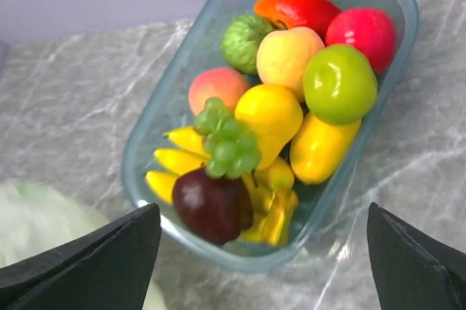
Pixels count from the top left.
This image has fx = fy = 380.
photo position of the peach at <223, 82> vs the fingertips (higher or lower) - higher
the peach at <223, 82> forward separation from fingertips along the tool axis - 27.9 cm
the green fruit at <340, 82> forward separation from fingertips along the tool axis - 19.9 cm
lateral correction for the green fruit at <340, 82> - right
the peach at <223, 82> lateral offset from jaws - 5.8 cm left
